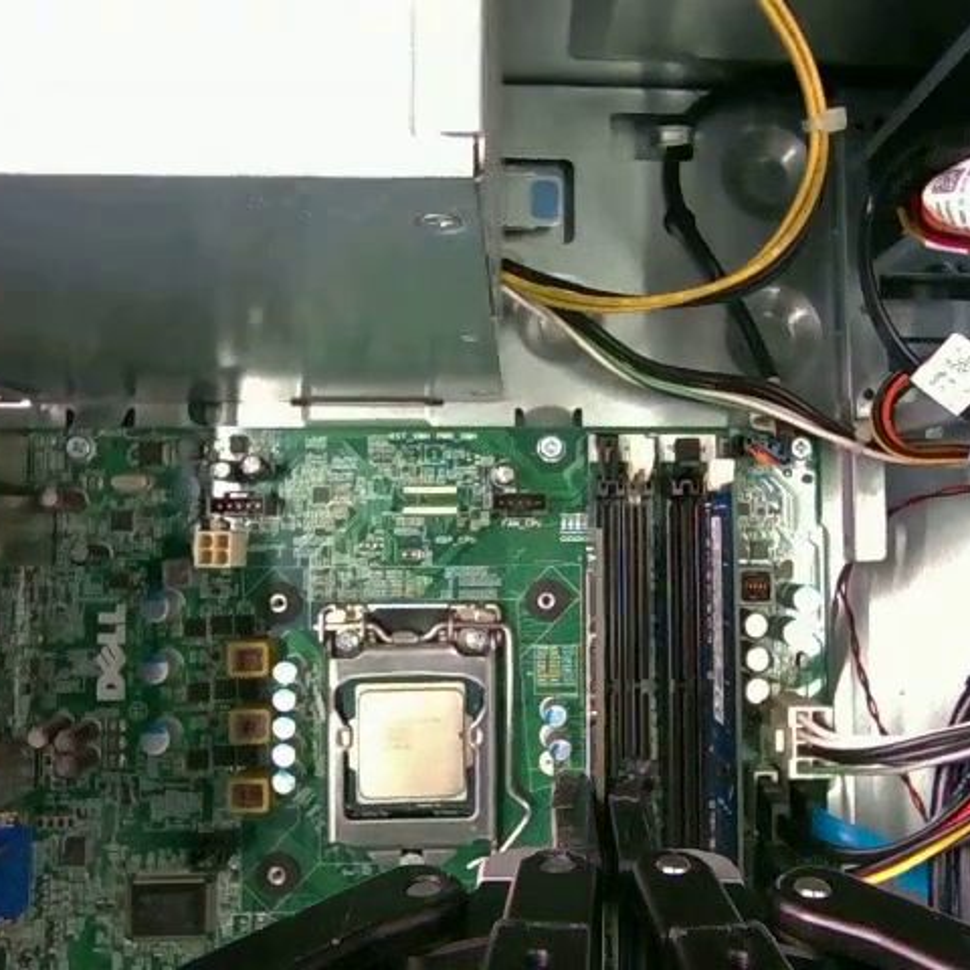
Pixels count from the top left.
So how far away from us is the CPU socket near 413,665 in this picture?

219 mm or so.

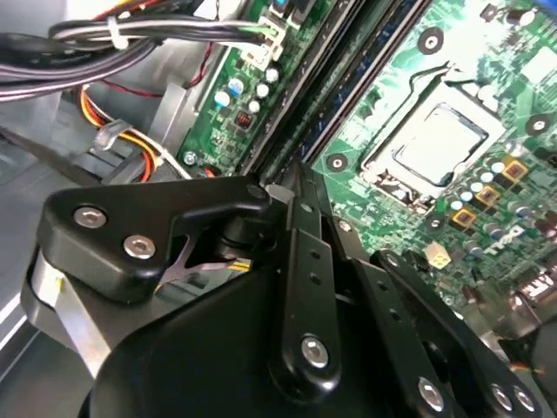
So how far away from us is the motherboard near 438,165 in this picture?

189 mm or so.

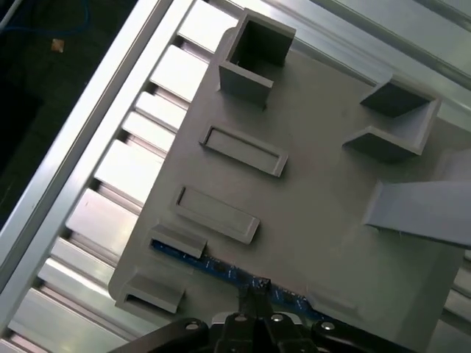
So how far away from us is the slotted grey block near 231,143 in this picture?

191 mm or so.

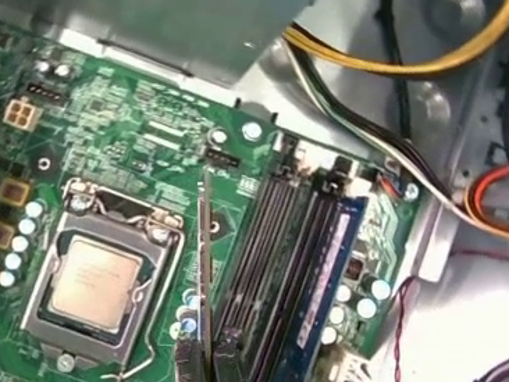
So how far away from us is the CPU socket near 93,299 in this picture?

221 mm or so.

